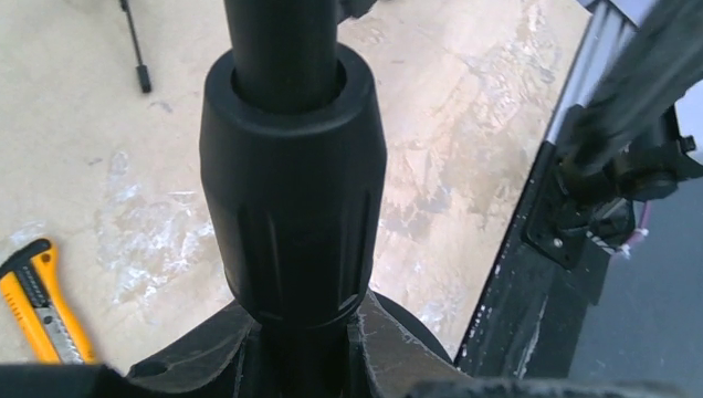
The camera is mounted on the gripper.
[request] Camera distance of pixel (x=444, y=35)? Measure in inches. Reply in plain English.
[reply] Pixel (x=444, y=35) appears at a camera distance of 21.0 inches.
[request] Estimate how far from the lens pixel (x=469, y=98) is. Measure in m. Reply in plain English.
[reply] From the lens, pixel (x=469, y=98) is about 0.523 metres away.
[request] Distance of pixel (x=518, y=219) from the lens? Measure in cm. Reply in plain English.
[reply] From the viewpoint of this photo, pixel (x=518, y=219) is 50.0 centimetres away.
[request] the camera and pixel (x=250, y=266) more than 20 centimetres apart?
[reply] No.
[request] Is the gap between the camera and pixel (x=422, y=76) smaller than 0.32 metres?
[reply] No.
